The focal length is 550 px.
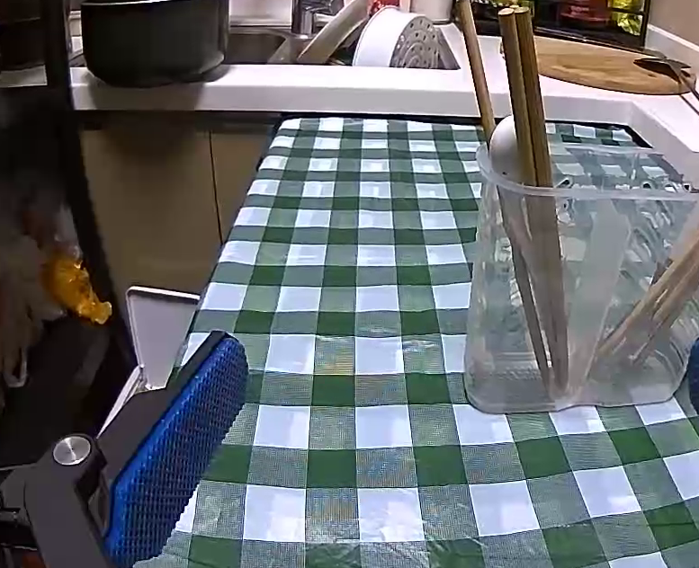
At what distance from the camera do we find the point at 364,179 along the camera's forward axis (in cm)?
57.3

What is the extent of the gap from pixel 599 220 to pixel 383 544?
0.615ft

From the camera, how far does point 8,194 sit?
746 mm

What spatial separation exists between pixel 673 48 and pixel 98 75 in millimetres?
997

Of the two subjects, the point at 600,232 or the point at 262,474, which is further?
the point at 262,474

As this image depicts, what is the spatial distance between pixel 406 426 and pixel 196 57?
550 millimetres

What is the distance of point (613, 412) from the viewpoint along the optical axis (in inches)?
12.13

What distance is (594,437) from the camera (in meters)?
0.295

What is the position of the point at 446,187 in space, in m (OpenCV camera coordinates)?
(0.099, -0.099, 0.555)

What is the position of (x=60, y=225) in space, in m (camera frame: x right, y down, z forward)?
(-0.459, -0.069, 0.786)

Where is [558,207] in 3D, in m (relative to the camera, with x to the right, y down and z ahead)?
(0.092, -0.033, 0.232)

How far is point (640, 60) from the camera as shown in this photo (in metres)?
0.762

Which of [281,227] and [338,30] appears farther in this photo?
[338,30]

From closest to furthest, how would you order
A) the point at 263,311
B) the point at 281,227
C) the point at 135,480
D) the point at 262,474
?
1. the point at 135,480
2. the point at 262,474
3. the point at 263,311
4. the point at 281,227

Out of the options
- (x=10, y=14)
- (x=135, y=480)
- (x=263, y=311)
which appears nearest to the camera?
(x=135, y=480)

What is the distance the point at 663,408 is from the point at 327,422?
20.6 centimetres

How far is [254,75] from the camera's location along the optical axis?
72.6cm

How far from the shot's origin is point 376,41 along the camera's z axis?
30.98 inches

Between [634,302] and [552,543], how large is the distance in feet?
0.441

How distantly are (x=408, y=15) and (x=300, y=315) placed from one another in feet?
2.028

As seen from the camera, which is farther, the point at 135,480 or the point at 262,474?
the point at 262,474

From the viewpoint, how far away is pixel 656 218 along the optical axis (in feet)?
0.759

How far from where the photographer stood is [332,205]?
0.525 m
